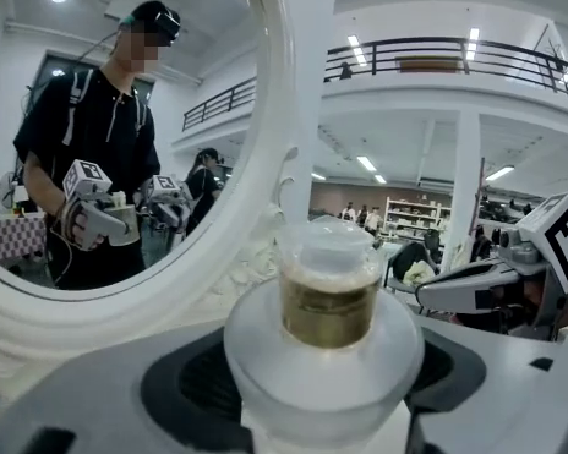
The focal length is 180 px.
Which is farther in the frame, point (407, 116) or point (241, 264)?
point (407, 116)

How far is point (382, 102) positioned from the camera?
1855mm

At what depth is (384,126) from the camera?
2.454 meters

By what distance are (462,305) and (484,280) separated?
3.2 centimetres

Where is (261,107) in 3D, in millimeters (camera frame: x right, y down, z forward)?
(-48, -219, 308)

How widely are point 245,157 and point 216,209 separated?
0.338 feet

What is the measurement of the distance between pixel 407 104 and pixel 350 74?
49.99 inches

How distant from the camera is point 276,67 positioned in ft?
0.934

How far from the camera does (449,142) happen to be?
2.207 meters

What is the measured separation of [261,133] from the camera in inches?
12.14

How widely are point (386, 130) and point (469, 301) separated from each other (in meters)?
3.377

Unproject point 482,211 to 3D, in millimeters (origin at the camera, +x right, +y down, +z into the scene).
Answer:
(2193, -182, 1344)

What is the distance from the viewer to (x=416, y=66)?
5.343 ft

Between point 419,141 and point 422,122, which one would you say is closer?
point 422,122

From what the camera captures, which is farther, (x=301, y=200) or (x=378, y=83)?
(x=378, y=83)

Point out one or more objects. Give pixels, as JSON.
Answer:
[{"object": "small bottle", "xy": [326, 332]}]

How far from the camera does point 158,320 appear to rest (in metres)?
0.197

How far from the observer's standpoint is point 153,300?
0.196 meters
